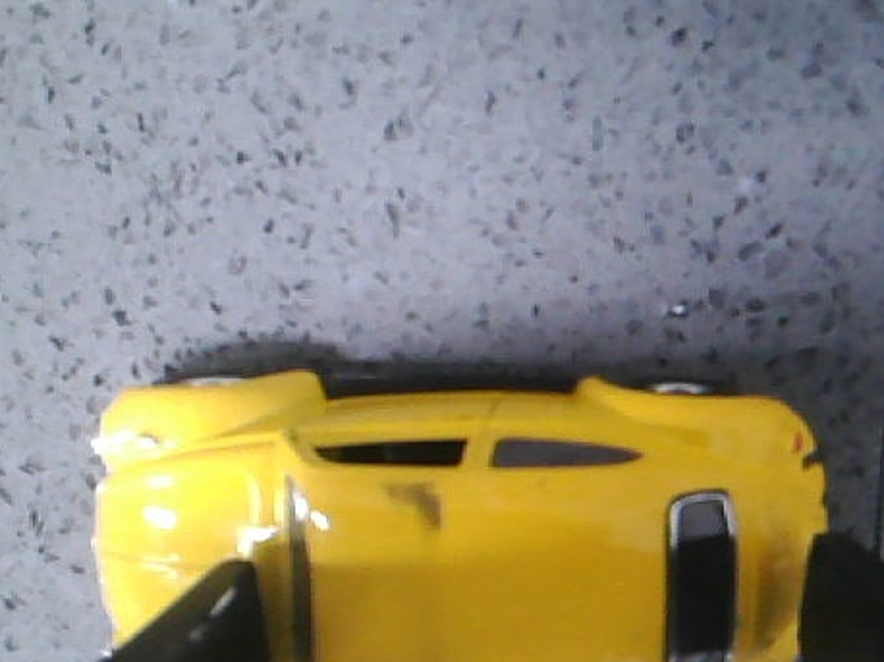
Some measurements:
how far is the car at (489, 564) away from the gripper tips approx. 1.3 cm
